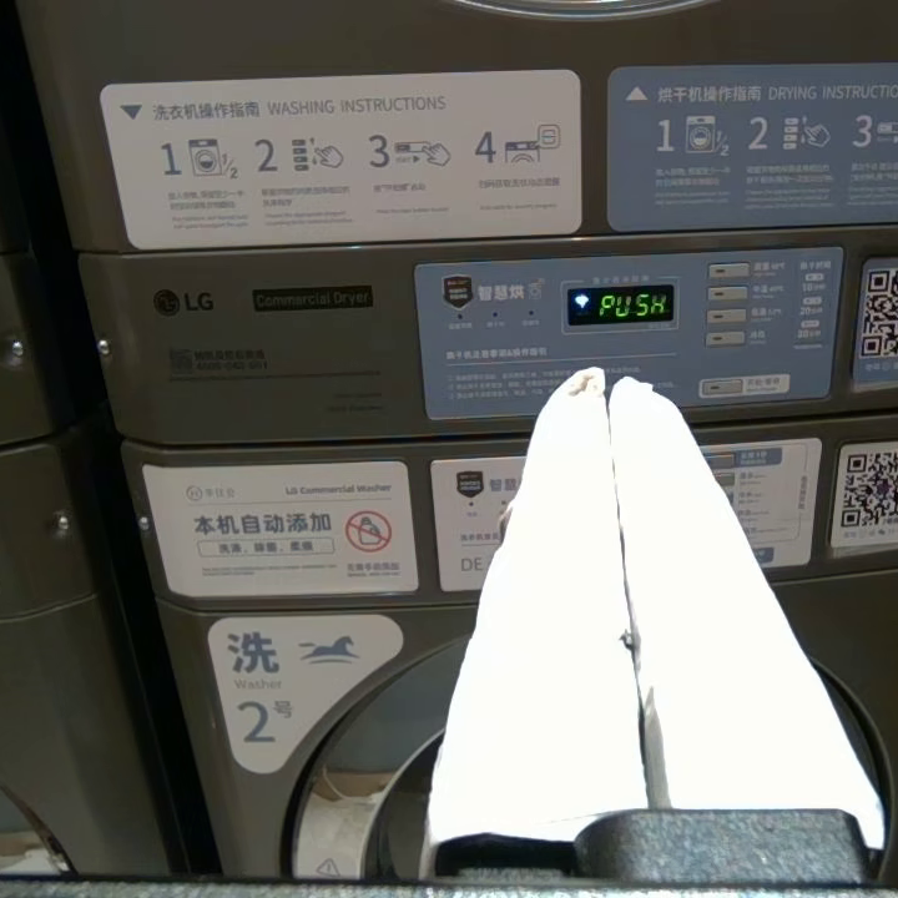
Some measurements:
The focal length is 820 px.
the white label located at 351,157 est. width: 94mm
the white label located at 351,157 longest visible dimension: 278mm
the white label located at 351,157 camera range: 490mm
